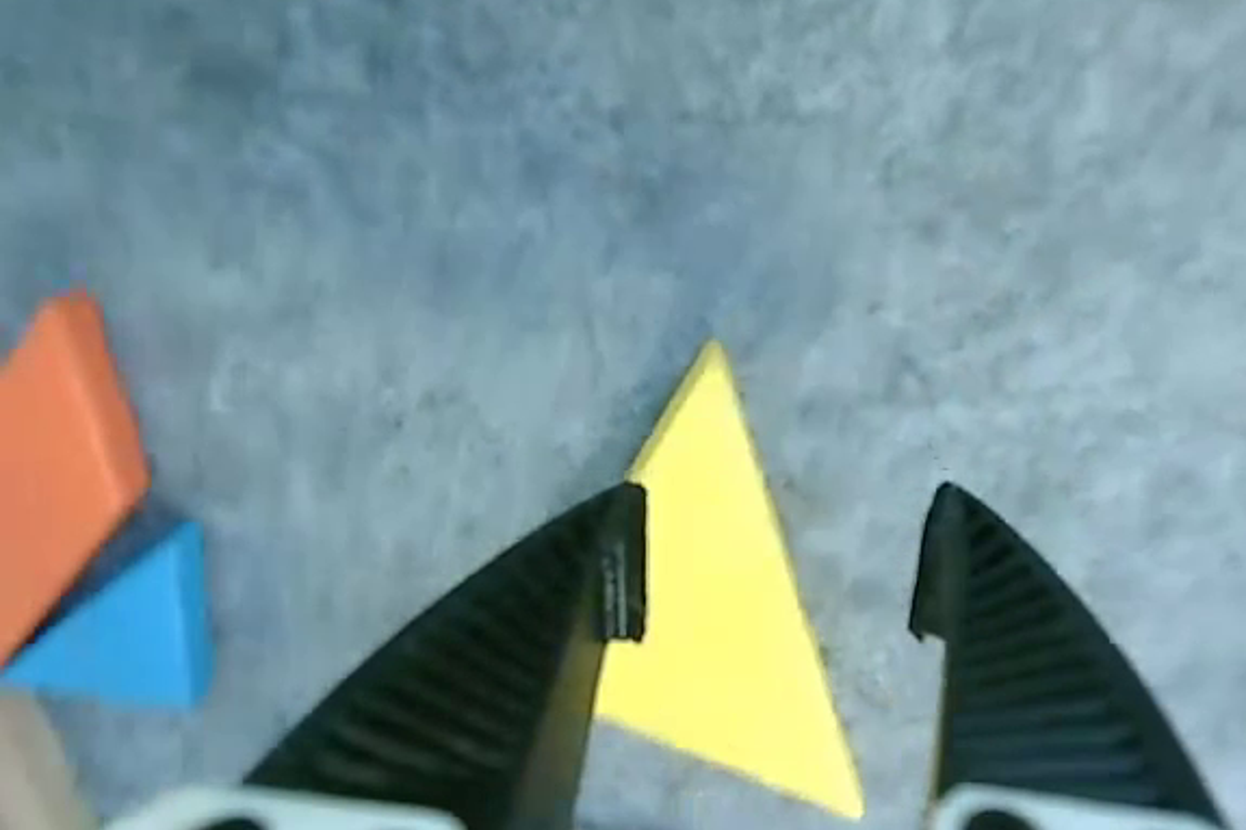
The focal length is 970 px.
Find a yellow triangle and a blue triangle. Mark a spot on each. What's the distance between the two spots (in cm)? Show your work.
Yellow triangle: at (724, 683), depth ≈ 16.4 cm
Blue triangle: at (133, 644), depth ≈ 16.2 cm
Offset in the image plane ≈ 9.8 cm
Depth offset = 16.4 - 16.2 = 0.2 cm
Distance = √(offset in the image plane² + depth offset²) = √(9.8² + 0.2²) = 9.8 cm
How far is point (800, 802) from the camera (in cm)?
18.4
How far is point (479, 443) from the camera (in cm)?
15.4
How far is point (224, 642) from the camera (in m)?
0.17
